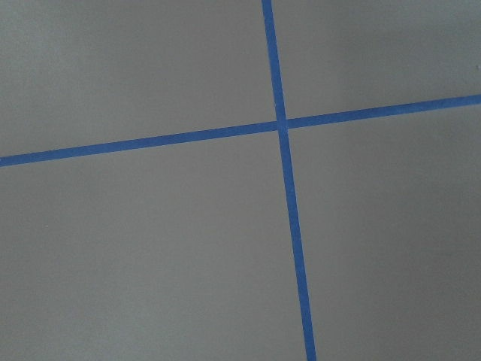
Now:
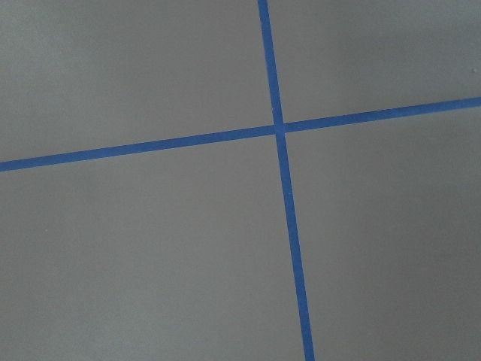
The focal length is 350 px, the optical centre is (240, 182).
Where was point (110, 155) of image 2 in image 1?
[112, 150]
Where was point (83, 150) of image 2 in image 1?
[84, 145]
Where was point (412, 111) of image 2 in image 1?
[416, 108]
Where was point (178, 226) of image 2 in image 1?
[179, 222]
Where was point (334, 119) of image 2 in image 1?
[337, 115]
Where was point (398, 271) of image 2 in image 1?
[400, 269]
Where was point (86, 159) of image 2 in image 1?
[88, 155]
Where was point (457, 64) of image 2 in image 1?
[461, 60]
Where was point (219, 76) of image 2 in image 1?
[221, 71]
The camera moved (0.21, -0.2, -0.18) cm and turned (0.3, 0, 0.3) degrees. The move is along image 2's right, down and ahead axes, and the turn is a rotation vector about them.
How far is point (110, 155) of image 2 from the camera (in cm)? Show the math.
Match in image 1: (112, 150)
Lens distortion: small
Without the rotation = (112, 150) rotated by (-0.3, 0, -0.3) degrees = (112, 153)
Shift in x = 112 − 110 = 2 px, too small to triangulate
Depth ≈ 36.7 cm
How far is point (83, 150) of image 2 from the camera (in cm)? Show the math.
Match in image 1: (84, 145)
Lens distortion: small
Without the rotation = (84, 145) rotated by (-0.3, 0, -0.3) degrees = (84, 148)
Shift in y = 148 − 150 = -2 px, too small to triangulate
Depth ≈ 36.8 cm
